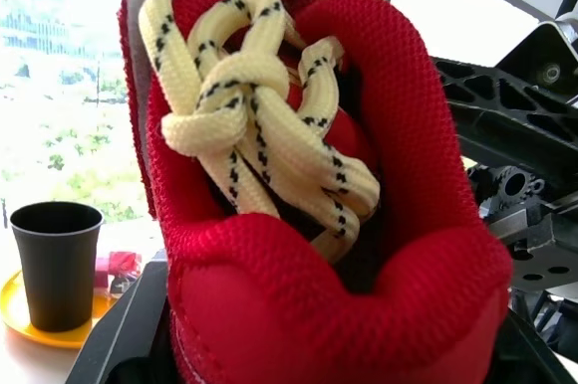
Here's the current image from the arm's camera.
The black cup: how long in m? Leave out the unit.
0.136
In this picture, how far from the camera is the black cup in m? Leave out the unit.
0.381
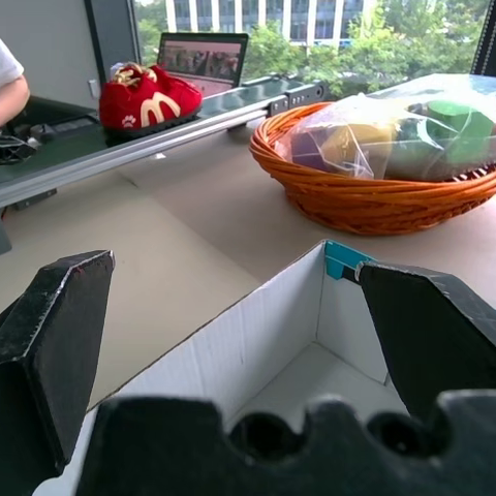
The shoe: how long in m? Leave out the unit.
0.145
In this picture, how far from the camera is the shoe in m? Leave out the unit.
0.529
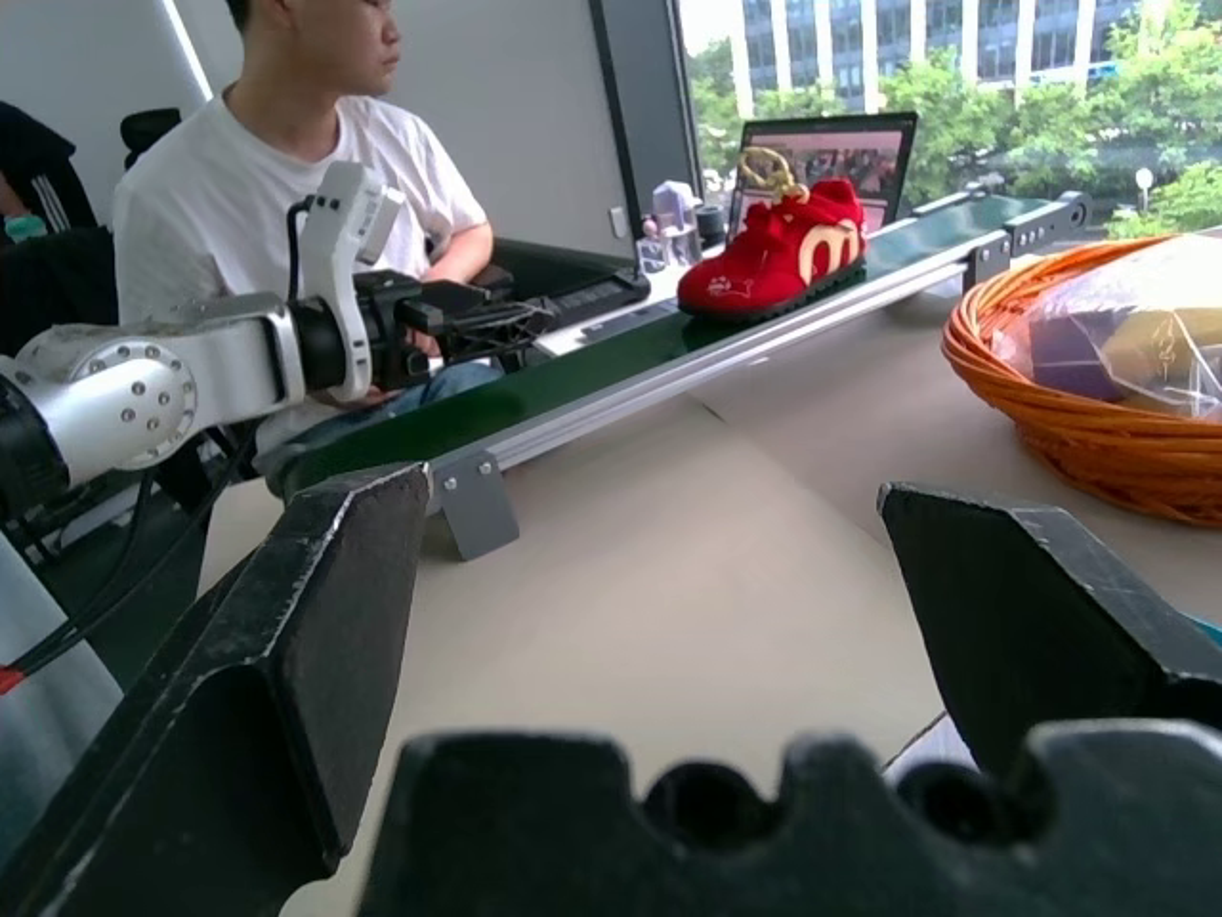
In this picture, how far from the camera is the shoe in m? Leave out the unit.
0.548
